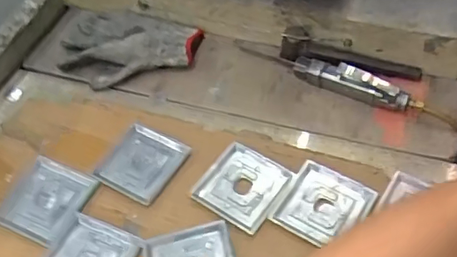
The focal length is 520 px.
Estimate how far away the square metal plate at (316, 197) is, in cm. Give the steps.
Edges: (297, 173), (368, 212)
Actual size parallel to the image plane ~ 9.1 cm
Size in pixels = sqrt((368 - 297)**2 + (212 - 173)**2) = 81 px
Distance = focal length * actual size / size in pixels = 520 * 9.1 / 81 = 58.4 cm
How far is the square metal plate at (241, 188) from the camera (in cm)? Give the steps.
Edges: (206, 171), (269, 213)
Actual size parallel to the image plane ~ 8.7 cm
Size in pixels = sqrt((269 - 206)**2 + (213 - 171)**2) = 76 px
Distance = focal length * actual size / size in pixels = 520 * 8.7 / 76 = 59.5 cm
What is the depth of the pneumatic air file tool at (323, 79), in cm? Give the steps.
Edges: (240, 46), (422, 108)
Actual size parallel to the image plane ~ 25.0 cm
Size in pixels = sqrt((422 - 240)**2 + (108 - 46)**2) = 192 px
Distance = focal length * actual size / size in pixels = 520 * 25.0 / 192 = 67.7 cm
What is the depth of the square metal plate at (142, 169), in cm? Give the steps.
Edges: (163, 134), (118, 191)
Actual size parallel to the image plane ~ 8.8 cm
Size in pixels = sqrt((163 - 118)**2 + (191 - 134)**2) = 73 px
Distance = focal length * actual size / size in pixels = 520 * 8.8 / 73 = 62.7 cm
